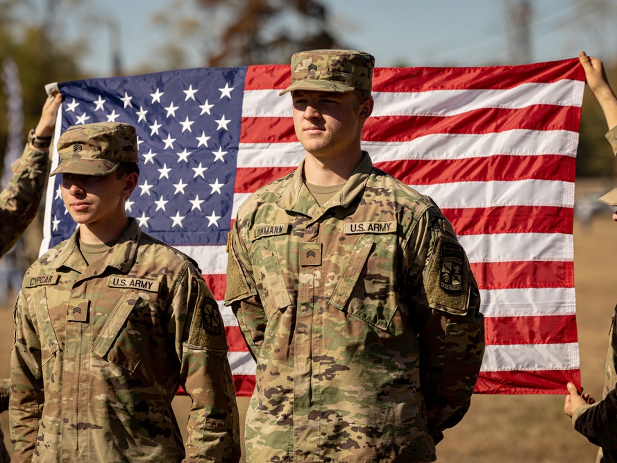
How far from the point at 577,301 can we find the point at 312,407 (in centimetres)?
1418

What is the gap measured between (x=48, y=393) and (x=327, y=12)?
31.5 meters

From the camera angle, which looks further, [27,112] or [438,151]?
[27,112]

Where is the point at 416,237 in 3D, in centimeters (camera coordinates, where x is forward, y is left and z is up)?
(337, -43, -2)

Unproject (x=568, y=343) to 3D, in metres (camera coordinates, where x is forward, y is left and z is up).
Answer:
(5.00, -1.54, -0.67)

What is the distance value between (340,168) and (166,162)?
7.62 feet

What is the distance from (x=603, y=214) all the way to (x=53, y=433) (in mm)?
52562

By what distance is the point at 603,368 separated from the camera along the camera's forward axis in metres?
10.5

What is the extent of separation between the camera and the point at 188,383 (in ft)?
11.2

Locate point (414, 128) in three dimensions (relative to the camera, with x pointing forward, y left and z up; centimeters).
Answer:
(537, -68, 66)

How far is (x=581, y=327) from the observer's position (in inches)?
539

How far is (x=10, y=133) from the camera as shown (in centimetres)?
1626

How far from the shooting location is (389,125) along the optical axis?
17.6 feet

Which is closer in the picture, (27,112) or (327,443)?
(327,443)

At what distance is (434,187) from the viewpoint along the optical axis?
529 centimetres

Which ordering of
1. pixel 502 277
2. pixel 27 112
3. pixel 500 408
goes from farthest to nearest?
pixel 27 112 > pixel 500 408 > pixel 502 277

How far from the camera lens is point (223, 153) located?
217 inches

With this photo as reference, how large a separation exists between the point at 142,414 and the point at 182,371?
0.25 m

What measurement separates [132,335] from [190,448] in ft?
1.72

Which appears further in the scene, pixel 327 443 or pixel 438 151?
pixel 438 151

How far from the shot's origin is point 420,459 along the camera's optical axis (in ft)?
10.8

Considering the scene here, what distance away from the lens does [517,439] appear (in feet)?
25.9

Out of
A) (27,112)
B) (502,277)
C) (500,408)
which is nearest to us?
(502,277)
